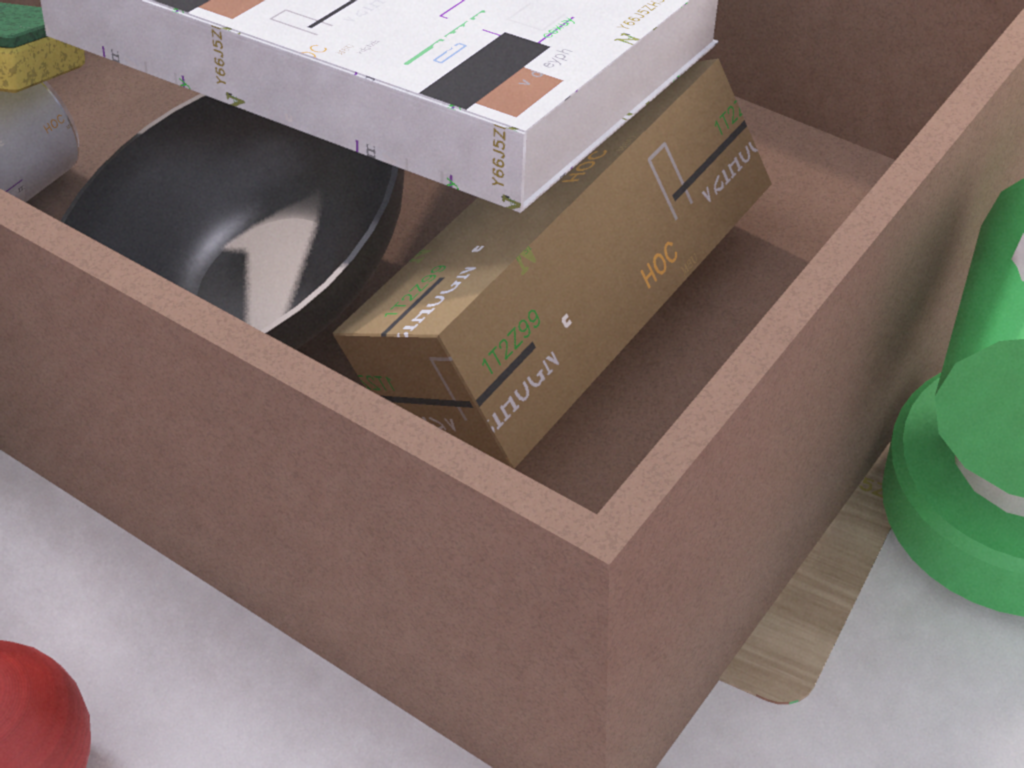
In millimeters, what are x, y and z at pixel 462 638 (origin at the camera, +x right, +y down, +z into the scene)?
(-17, 85, 529)

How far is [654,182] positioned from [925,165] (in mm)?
162

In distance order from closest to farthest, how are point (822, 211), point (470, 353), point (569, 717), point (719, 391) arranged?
point (719, 391)
point (569, 717)
point (470, 353)
point (822, 211)

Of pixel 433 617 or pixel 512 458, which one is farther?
pixel 512 458

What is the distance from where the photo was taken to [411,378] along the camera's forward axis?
63.5 cm

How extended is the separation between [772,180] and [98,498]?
14.30 inches

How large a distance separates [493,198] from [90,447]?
18.8 centimetres

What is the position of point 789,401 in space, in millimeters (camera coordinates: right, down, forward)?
(91, 6, 520)

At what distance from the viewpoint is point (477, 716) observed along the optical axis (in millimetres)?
563

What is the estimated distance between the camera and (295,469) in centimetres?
52.3

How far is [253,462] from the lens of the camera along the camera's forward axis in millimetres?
540

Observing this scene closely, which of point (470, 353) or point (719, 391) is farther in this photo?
point (470, 353)

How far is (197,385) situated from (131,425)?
7.0cm

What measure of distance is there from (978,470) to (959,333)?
0.05 m

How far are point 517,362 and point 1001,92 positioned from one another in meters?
0.21

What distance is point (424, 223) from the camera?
30.72 inches

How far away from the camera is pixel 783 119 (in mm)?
824

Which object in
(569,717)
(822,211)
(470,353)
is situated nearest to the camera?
(569,717)

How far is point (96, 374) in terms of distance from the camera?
1.886 feet

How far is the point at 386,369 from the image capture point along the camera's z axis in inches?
25.31

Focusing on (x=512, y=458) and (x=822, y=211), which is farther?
(x=822, y=211)

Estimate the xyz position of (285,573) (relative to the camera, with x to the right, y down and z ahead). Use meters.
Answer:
(-0.084, 0.070, 0.587)

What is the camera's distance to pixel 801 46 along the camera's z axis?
0.79m
